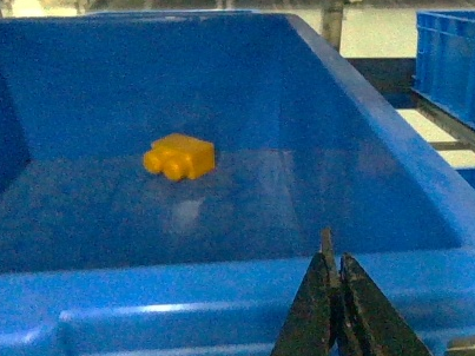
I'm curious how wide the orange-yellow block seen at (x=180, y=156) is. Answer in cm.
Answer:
It measures about 7.9cm.
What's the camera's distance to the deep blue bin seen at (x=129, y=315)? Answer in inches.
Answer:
I'd estimate 4.6in.
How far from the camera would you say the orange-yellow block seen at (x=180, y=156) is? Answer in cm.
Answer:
It's about 52.5cm away.
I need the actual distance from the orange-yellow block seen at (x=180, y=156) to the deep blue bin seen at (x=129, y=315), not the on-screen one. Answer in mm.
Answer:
I get 419mm.
